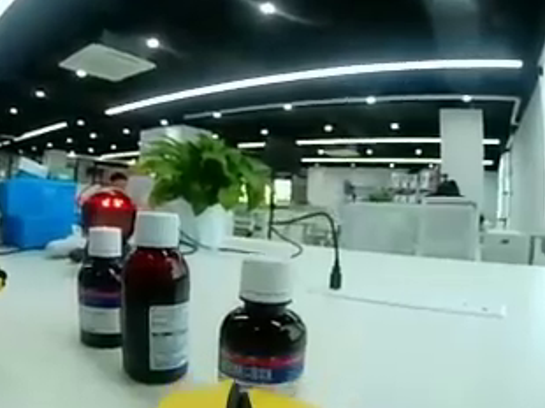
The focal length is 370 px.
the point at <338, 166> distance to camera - 516 cm.
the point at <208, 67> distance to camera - 437 cm.
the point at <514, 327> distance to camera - 35 cm.
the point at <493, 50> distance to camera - 334 cm.
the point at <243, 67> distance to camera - 438 cm.
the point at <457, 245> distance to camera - 106 cm.
